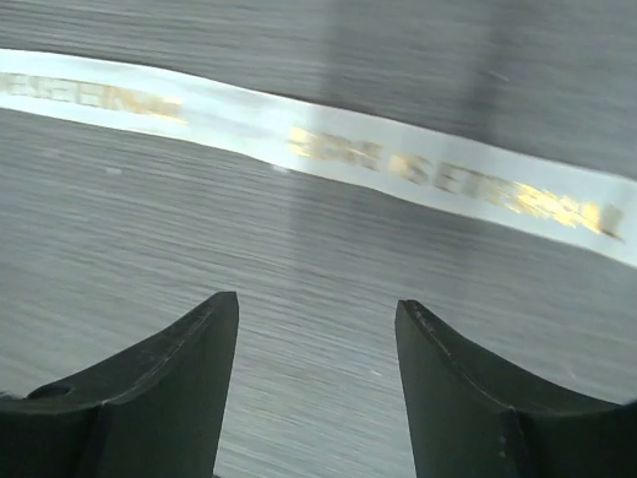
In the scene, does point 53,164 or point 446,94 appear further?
point 53,164

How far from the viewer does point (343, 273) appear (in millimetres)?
193

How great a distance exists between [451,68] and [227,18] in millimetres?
79

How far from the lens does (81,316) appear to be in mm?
259

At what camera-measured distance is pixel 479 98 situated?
15.2 cm

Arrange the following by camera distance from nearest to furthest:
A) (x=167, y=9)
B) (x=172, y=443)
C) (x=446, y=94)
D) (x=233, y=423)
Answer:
(x=172, y=443) → (x=446, y=94) → (x=167, y=9) → (x=233, y=423)

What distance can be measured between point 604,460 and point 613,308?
13.8 cm

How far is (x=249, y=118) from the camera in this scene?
180 mm

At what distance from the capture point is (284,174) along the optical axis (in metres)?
0.185

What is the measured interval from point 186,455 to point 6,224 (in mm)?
211

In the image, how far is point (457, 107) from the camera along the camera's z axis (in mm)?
155

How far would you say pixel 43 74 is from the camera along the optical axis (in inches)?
8.07

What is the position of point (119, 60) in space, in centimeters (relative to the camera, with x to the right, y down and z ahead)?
(-7.8, -7.0, 19.0)

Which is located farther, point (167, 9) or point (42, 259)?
point (42, 259)

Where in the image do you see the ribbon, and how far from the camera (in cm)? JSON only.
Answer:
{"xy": [419, 167], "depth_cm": 16.6}

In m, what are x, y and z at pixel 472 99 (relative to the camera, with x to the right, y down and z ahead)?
(0.049, -0.044, 0.153)

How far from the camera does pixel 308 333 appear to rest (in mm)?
211

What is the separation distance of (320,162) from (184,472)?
4.54 inches
